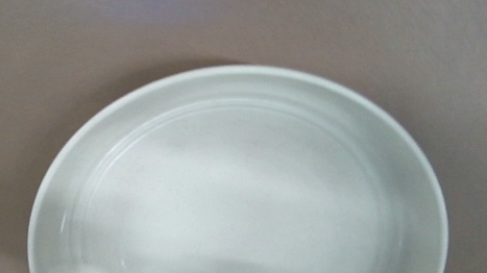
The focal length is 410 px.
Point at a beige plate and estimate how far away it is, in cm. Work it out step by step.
Position in the image: (266, 202)
Endpoints: (38, 187), (447, 255)
Size in the image = √((447 - 38)² + (255 - 187)²) = 415 px
Real size ≈ 18.9 cm
Distance from the camera = focal length × real size / size in the image = 410 × 18.9 / 415 = 18.7 cm
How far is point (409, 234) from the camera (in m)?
0.19
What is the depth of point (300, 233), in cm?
20.9
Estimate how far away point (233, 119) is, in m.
0.18
